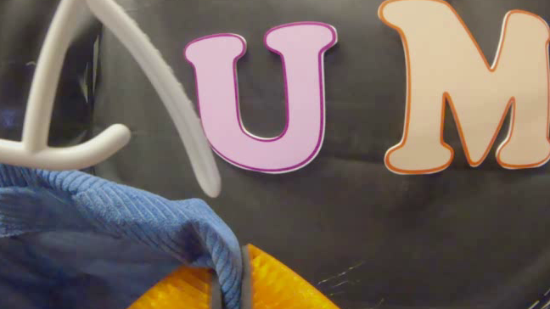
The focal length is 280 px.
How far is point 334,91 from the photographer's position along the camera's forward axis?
1.366 feet

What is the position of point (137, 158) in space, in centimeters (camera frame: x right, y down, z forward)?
(-35.1, 1.5, 62.9)

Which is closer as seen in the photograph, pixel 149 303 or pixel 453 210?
pixel 149 303

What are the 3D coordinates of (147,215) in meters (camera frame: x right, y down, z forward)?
(-0.049, 0.028, 0.096)

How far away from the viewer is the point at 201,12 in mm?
474

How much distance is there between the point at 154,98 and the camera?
0.567 meters

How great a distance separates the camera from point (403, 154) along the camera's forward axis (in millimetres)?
391

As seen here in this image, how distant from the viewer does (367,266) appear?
475mm

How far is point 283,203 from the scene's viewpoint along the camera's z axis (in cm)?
51.1

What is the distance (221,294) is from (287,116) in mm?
394

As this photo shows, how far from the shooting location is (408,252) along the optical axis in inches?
17.24

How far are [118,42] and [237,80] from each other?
0.404m

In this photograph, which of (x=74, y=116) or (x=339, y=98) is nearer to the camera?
(x=339, y=98)

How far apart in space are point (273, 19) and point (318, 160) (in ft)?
0.956

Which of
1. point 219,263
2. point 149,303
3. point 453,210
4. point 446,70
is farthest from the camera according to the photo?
point 453,210

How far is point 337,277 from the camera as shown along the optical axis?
1.651 ft

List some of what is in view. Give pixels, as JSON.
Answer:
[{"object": "hanger", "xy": [61, 43]}]

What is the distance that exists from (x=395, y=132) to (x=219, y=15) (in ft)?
1.329
